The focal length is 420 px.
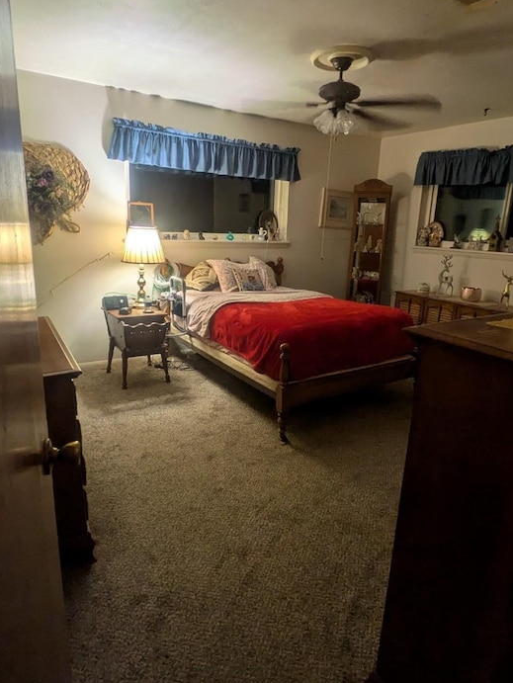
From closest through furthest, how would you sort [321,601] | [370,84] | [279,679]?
[279,679]
[321,601]
[370,84]

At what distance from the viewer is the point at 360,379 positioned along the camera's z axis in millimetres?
3027

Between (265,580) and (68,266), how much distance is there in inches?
124

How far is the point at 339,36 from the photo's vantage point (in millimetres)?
2437

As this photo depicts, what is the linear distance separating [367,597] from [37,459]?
1430 millimetres

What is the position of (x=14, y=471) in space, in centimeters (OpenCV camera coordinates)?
(-32, 17, 57)

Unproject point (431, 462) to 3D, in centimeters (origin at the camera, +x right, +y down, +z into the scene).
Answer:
(42, 29, 102)

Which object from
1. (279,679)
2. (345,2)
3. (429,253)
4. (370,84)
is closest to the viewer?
(279,679)

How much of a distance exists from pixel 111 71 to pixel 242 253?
2.05m

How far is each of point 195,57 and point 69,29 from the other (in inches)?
31.3

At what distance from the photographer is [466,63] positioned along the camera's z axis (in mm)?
2762

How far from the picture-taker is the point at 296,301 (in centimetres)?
373

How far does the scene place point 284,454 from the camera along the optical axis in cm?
261

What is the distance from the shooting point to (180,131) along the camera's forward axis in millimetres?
3922

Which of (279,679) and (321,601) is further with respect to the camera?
(321,601)

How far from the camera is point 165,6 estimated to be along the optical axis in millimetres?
2171

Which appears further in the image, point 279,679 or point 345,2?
point 345,2

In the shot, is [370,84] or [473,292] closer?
[370,84]

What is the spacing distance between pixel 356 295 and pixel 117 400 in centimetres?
328

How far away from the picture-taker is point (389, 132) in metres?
4.94

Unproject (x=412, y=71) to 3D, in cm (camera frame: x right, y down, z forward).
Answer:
(113, -195, 295)

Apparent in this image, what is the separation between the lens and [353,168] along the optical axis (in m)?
5.09

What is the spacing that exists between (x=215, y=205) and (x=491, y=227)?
2.95 meters
